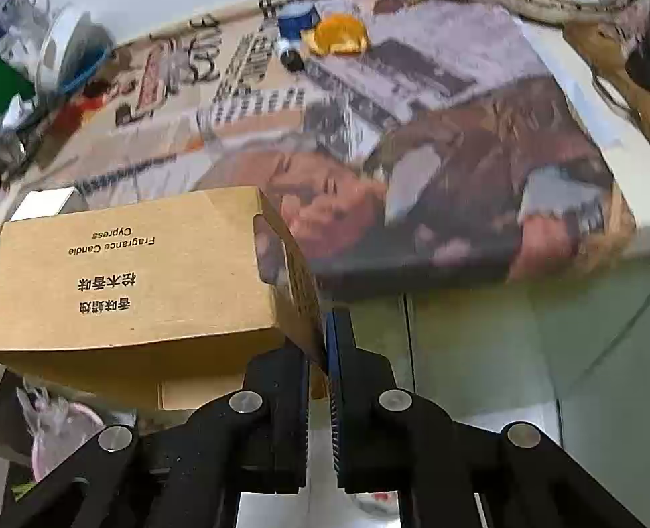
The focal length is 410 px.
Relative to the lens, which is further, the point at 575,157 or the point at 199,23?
the point at 199,23

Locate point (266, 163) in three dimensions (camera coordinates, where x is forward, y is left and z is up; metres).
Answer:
(0.399, 0.058, 0.100)

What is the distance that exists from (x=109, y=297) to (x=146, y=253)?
1.4 cm

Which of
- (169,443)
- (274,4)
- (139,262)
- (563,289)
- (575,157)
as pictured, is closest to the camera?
(169,443)

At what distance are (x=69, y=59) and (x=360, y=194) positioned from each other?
607mm

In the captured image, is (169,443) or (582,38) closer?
(169,443)

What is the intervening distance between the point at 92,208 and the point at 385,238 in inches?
13.65

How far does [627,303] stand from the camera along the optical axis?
41.9cm

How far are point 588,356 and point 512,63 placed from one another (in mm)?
480

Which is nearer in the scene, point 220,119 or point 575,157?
point 575,157

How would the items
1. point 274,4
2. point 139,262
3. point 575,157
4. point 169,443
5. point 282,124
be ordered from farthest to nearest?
point 274,4 → point 282,124 → point 575,157 → point 139,262 → point 169,443

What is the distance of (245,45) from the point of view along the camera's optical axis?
58.3cm

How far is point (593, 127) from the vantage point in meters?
0.324

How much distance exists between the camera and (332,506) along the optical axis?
0.860 metres

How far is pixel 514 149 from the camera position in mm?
334

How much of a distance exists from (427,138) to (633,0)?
1.378 feet

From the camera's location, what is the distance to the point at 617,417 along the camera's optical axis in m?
0.506

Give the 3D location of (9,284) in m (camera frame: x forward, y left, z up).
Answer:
(0.083, 0.080, -0.008)

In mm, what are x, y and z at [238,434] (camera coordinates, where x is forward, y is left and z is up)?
(69, 15, -31)

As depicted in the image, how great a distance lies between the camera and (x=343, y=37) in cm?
47.6

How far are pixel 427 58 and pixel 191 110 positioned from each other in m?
0.313

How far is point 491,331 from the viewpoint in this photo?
1.501ft

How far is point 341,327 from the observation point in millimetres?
104
